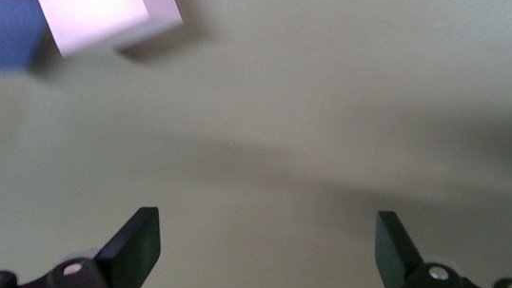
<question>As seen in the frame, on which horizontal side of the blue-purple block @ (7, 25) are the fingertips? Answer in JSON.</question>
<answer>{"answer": "right"}</answer>
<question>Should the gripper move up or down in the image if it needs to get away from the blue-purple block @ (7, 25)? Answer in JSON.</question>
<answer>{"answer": "down"}</answer>
